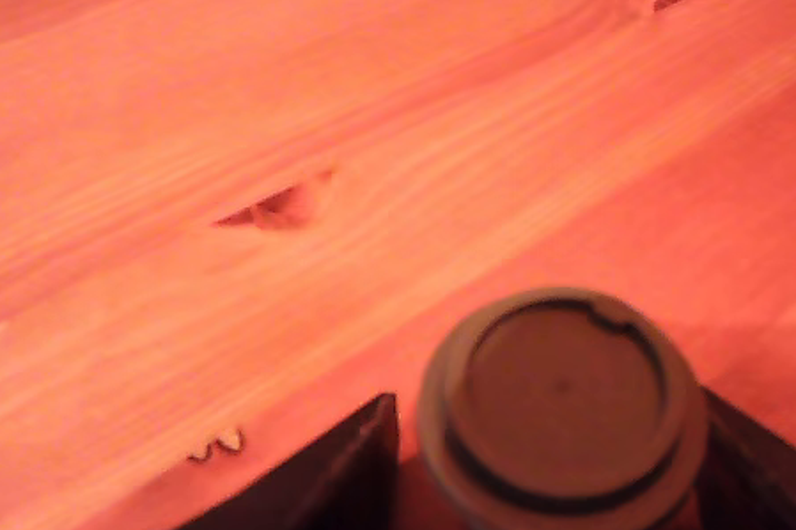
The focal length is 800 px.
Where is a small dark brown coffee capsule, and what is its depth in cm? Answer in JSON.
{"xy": [562, 412], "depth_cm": 10.1}
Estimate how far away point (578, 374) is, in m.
0.105
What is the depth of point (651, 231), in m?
0.173
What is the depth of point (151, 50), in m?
0.209
